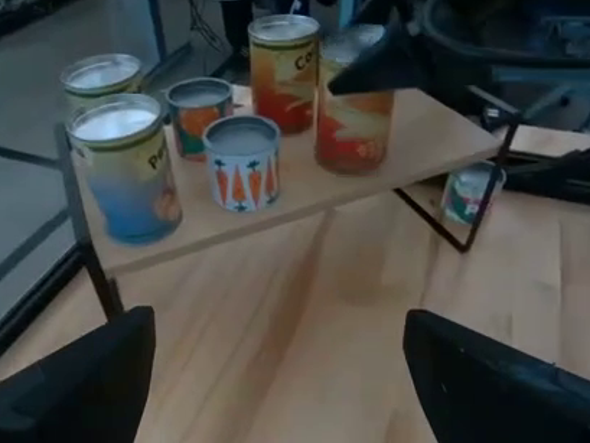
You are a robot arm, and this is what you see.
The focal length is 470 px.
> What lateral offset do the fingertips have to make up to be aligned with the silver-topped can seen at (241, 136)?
left by 0.6 inches
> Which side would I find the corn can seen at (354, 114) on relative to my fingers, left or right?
right
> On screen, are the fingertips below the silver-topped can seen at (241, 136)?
yes
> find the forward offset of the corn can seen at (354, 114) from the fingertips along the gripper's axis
12.0 inches
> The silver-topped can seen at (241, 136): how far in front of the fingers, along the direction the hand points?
12.0 inches
